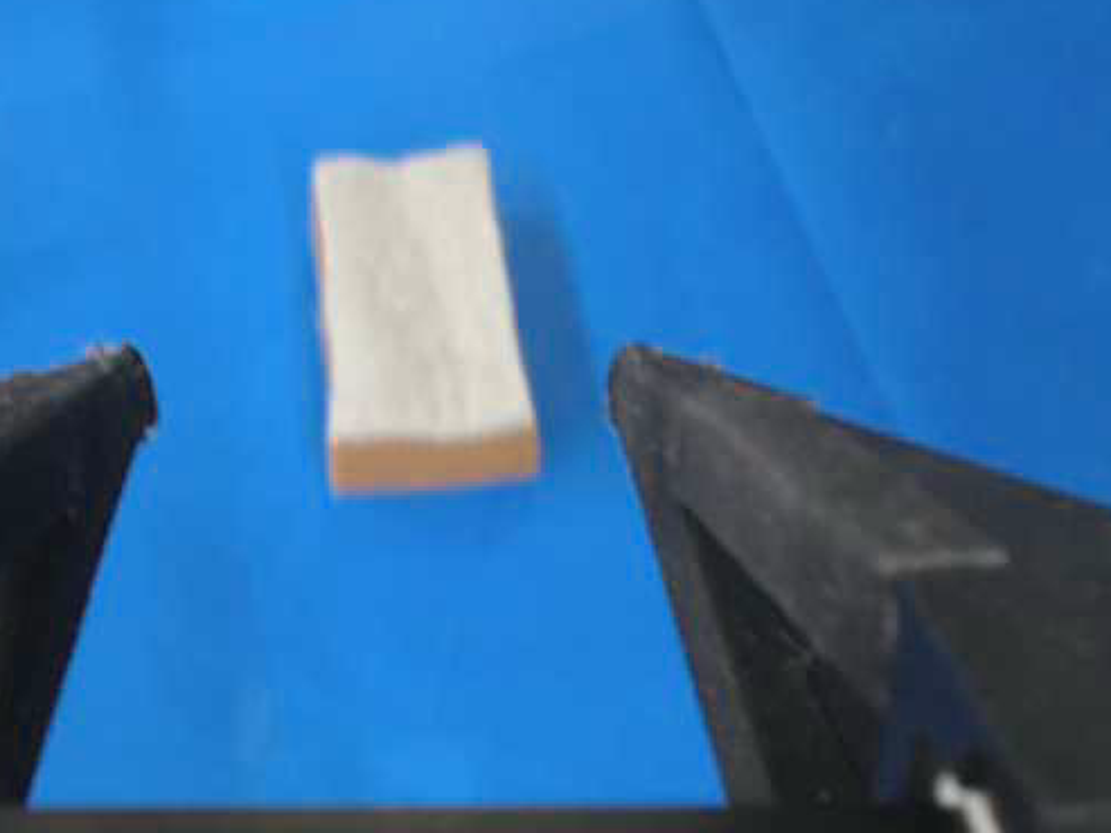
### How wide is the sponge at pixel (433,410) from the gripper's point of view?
5.4 cm

